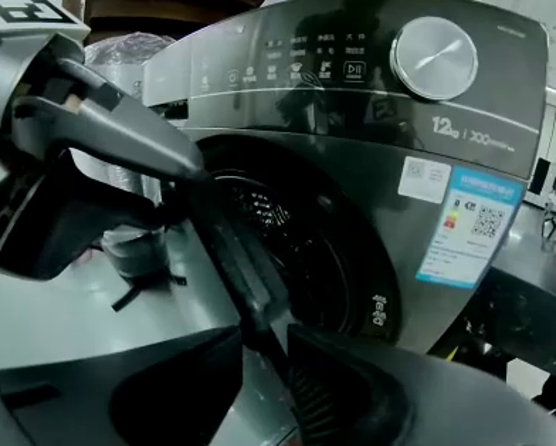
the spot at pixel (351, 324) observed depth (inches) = 10.8
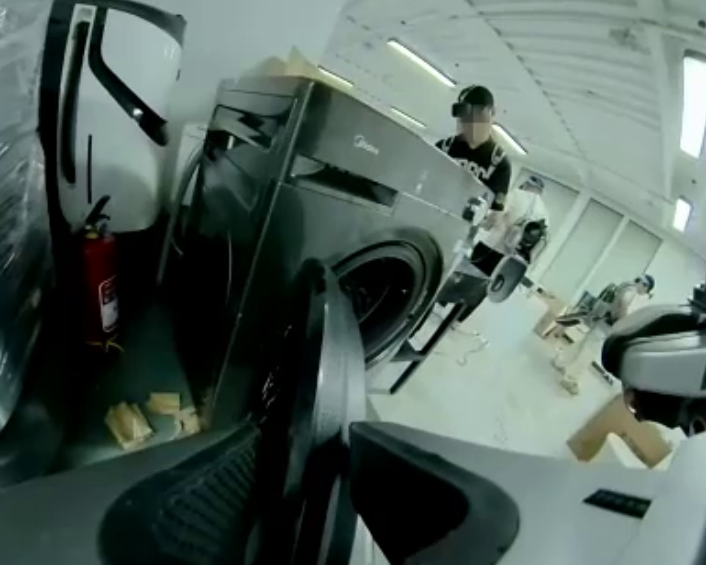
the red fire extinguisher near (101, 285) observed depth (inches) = 20.9
